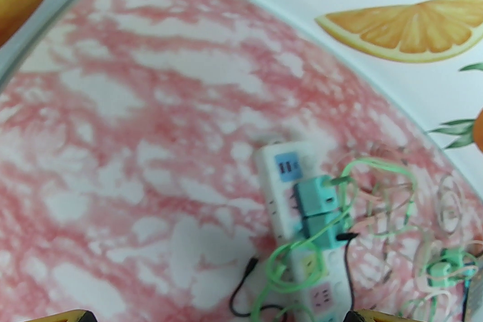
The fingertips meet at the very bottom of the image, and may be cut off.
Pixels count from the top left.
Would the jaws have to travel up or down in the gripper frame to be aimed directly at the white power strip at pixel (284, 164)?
Down.
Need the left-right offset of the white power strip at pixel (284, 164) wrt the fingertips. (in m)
Right 0.10 m.
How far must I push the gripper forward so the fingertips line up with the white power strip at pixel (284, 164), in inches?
About 10 in.
